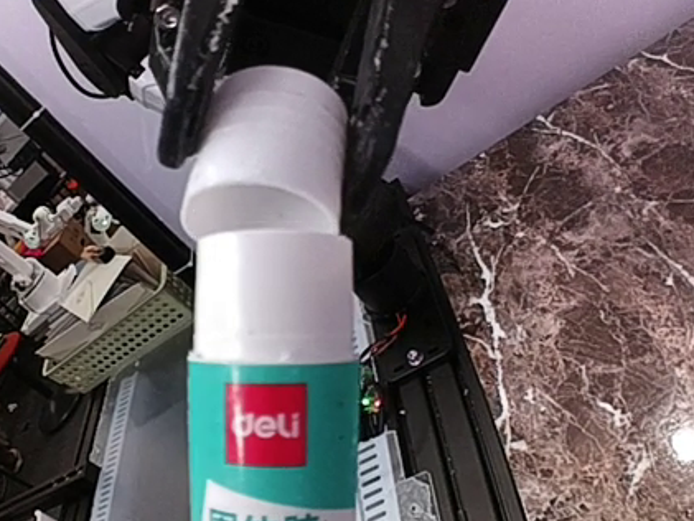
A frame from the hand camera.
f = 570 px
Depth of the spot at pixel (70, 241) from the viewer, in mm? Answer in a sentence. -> The spot at pixel (70, 241) lies at roughly 1303 mm from the camera.
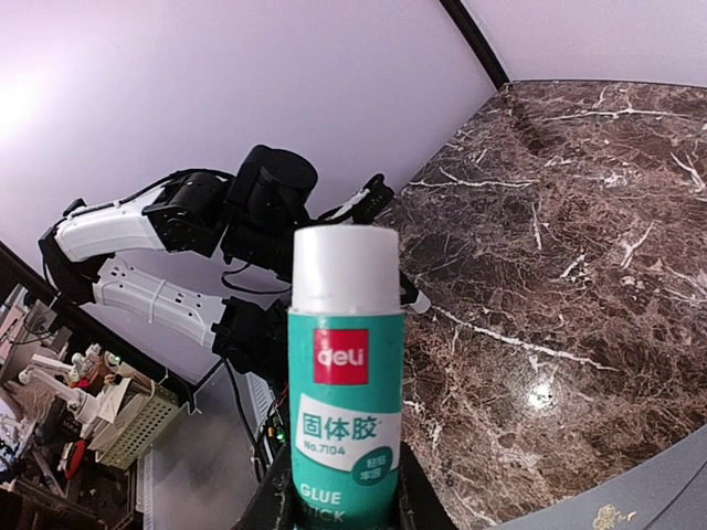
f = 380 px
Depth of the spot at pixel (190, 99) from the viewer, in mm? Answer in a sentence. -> The spot at pixel (190, 99) lies at roughly 583 mm from the camera.
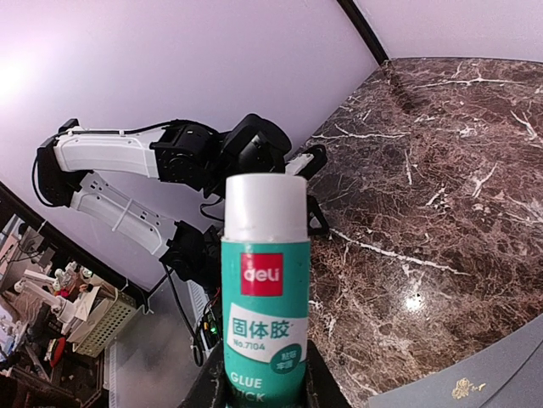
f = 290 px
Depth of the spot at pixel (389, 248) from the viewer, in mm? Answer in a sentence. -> The spot at pixel (389, 248) lies at roughly 378 mm from the camera.
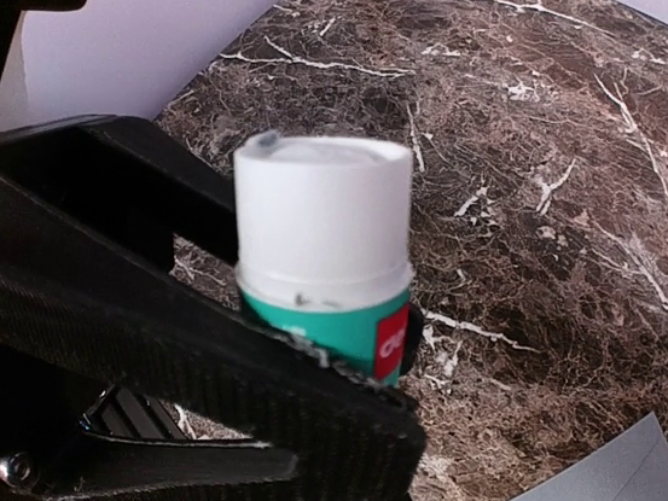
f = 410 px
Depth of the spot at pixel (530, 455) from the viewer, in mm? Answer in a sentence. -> The spot at pixel (530, 455) lies at roughly 249 mm from the camera.
